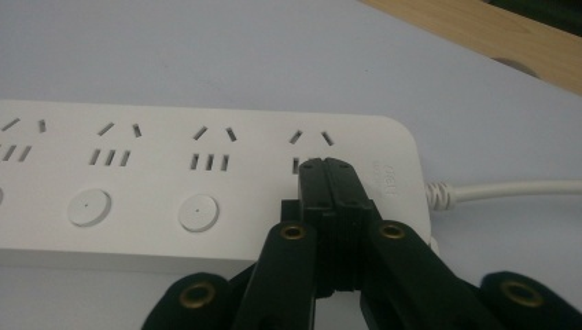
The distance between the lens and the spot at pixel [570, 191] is 5.2 in.
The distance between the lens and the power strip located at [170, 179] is 4.7 in.
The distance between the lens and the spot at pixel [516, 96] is 7.3 in.
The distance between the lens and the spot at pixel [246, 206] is 4.5 in.
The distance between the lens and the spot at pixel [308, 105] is 7.1 in.
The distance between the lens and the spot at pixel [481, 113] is 7.1 in.
